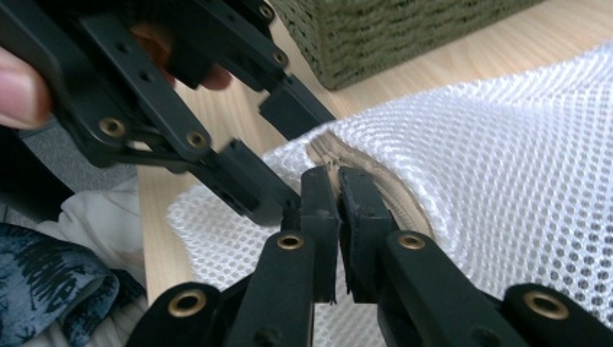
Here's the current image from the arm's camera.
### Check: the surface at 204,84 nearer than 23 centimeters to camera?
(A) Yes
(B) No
A

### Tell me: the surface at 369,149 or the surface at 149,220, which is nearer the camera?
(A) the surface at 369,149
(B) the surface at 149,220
A

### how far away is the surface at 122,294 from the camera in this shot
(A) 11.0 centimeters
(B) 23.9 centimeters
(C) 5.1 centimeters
B

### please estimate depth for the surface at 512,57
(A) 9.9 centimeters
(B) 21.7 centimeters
B

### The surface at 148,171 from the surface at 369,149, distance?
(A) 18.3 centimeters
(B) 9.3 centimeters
A

